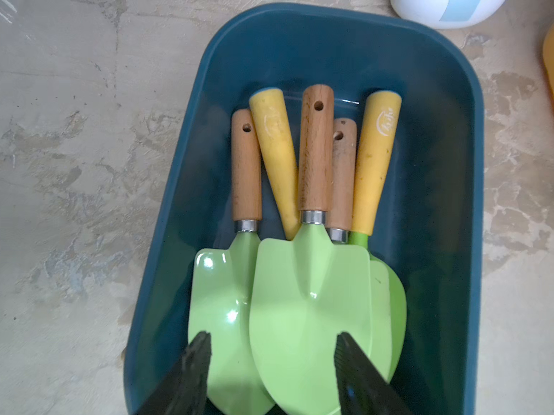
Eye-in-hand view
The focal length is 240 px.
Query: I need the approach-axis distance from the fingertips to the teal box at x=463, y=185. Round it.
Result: 6 centimetres
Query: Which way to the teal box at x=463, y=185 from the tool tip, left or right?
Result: Right
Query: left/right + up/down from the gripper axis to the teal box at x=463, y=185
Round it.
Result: 10 centimetres right, 4 centimetres up
